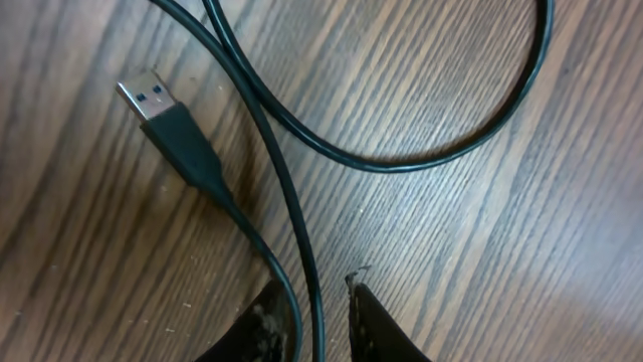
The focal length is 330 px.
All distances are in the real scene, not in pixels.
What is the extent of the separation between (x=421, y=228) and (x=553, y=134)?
0.250 ft

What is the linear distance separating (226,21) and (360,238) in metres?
0.096

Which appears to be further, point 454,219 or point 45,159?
point 454,219

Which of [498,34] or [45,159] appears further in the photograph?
[498,34]

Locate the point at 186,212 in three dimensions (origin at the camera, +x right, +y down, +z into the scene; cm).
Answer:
(-5.0, 1.1, 12.0)

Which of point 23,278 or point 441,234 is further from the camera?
point 441,234

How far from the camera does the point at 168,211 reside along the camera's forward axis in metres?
0.118

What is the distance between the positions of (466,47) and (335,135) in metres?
0.063

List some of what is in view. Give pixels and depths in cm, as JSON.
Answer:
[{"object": "black USB-A plug", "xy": [166, 116], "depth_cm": 10.6}]

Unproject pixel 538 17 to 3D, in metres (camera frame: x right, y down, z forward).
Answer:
(0.089, -0.067, 0.133)

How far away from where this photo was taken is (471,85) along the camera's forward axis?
0.134 metres

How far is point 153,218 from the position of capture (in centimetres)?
11.7

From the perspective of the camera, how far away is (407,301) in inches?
6.10

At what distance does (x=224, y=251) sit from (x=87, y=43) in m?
0.082

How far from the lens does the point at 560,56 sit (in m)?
0.140

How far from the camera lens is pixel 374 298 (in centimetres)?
8.0

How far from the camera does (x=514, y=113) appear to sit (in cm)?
14.2

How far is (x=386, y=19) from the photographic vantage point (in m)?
0.119
